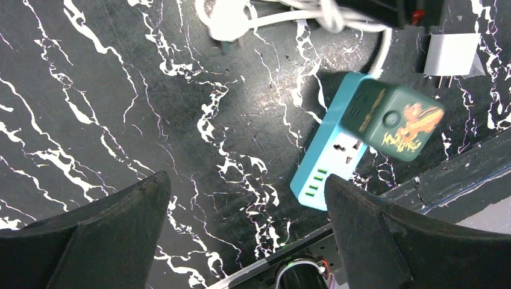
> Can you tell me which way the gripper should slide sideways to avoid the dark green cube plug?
Left.
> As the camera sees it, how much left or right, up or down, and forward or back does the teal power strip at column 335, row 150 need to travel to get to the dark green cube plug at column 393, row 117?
24 mm to the right, 29 mm up, 72 mm back.
